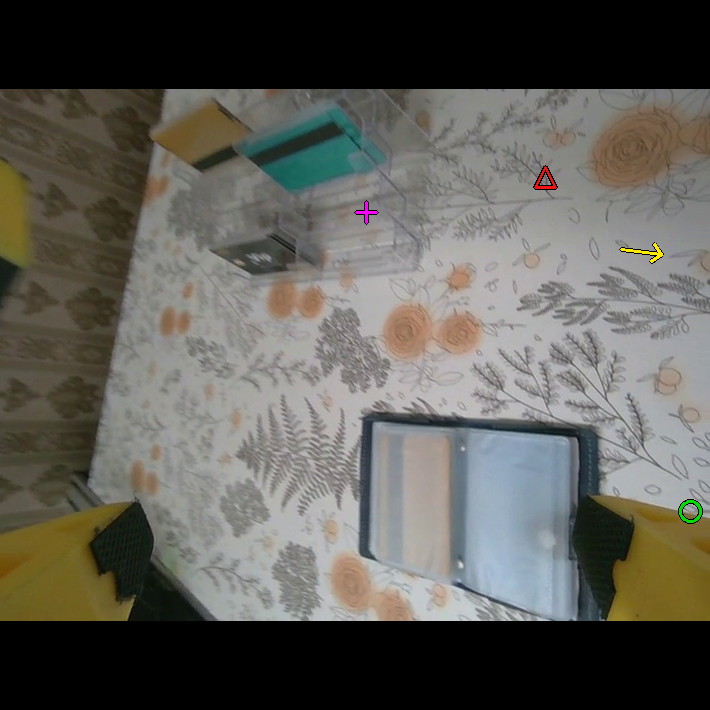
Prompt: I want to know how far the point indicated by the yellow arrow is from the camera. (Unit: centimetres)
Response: 22.4

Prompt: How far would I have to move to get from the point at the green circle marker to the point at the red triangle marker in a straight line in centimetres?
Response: 20.1

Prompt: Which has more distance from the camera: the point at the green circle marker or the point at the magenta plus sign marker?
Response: point at the magenta plus sign marker

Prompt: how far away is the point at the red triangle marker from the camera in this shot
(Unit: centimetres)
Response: 26.8

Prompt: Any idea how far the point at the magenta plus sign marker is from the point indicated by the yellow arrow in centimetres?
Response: 21.2

